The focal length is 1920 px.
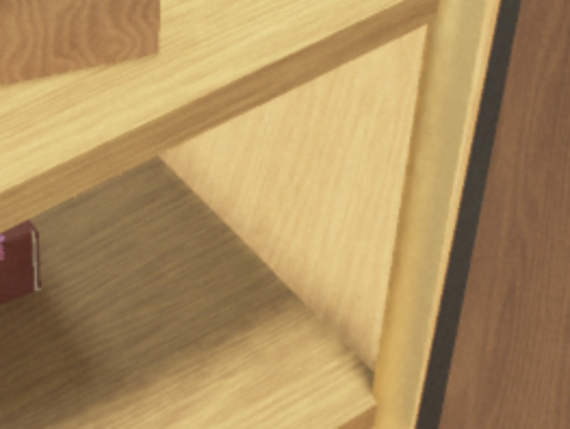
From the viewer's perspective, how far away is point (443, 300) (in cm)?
144.9

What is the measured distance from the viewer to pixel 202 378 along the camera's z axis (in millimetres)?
587

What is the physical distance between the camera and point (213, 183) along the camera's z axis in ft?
2.169

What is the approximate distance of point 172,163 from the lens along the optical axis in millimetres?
666

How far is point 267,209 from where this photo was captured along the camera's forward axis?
0.654 metres
